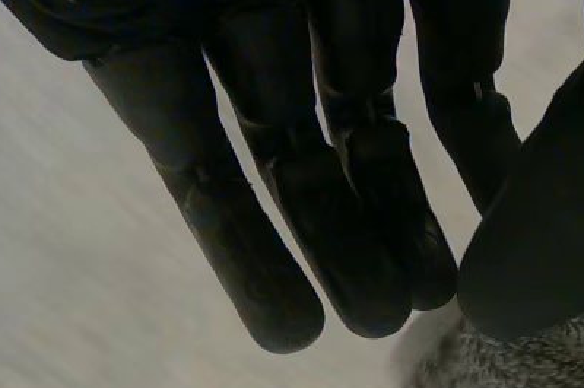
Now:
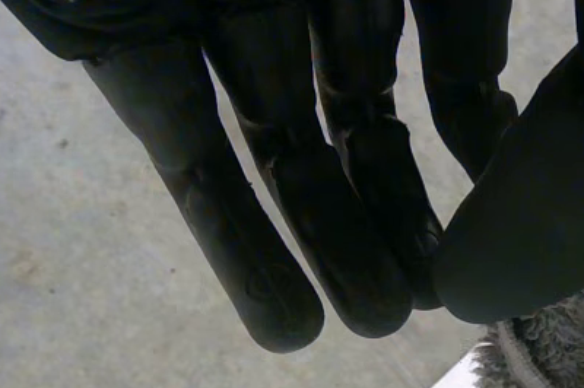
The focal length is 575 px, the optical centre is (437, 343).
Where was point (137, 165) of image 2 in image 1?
[33, 50]
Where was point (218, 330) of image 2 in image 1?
[165, 289]
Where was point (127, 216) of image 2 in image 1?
[20, 123]
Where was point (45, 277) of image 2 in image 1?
out of view
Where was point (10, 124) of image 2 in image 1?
out of view
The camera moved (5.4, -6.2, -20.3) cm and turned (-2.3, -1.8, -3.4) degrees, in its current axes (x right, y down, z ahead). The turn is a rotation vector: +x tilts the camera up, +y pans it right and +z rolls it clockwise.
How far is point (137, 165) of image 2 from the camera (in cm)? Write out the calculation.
Same point in image 1: (33, 50)
Lens distortion: small
Corrected for the turn = (33, 50) rotated by (2.3, 1.8, 3.4) degrees = (69, 4)
Parallax in y = 4 - 165 = -161 px
Pixels from centre = 4 - 343 = -339 px
Depth = (focal length * move down - pixels from centre * move ahead) / parallax = (575 * (-6.2) - (-339) * (-20.3)) / (-161) = (-3565 - 6881.7) / (-161) = -10446.7 / (-161) = 64.9 cm
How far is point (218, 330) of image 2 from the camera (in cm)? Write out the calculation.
Same point in image 1: (165, 289)
Lens distortion: small
Corrected for the turn = (165, 289) rotated by (2.3, 1.8, 3.4) degrees = (190, 251)
Parallax in y = 251 - 330 = -79 px
Pixels from centre = 251 - 343 = -92 px
Depth = (focal length * move down - pixels from centre * move ahead) / parallax = (575 * (-6.2) - (-92) * (-20.3)) / (-79) = (-3565 - 1867.6) / (-79) = -5432.6 / (-79) = 68.8 cm
